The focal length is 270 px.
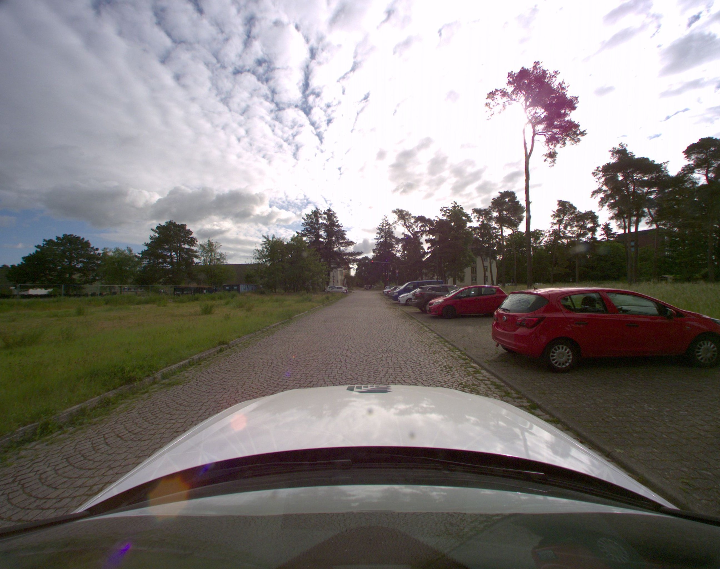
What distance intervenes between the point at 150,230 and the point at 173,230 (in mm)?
5315

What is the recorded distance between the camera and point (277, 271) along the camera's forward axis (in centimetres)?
4294

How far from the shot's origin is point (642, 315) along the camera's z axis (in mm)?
4802

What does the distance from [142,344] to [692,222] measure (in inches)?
2957

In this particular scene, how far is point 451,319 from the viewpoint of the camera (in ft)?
40.0

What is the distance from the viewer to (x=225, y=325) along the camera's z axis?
9665 millimetres

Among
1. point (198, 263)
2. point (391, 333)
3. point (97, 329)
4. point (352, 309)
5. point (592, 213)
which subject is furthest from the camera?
point (198, 263)

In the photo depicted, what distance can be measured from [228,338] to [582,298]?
8433mm

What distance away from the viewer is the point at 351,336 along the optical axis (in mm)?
8204

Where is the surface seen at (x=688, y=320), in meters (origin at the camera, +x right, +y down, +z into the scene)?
(5.75, 0.67, 4.79)

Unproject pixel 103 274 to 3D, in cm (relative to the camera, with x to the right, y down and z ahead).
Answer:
(-6893, -222, 7105)

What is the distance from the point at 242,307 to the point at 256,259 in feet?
84.4

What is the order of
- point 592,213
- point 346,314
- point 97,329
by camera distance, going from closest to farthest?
point 97,329 < point 346,314 < point 592,213

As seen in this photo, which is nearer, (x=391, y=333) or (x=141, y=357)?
(x=141, y=357)

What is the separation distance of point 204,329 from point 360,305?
42.0ft

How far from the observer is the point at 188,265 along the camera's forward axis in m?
69.7

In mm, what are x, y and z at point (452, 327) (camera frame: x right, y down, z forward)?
(3238, 1618, 10001)

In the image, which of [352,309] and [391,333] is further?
[352,309]

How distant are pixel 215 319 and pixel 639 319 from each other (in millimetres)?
14627

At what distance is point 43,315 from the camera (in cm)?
1610

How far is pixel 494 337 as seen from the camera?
5.91 meters

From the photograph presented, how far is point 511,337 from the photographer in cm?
529
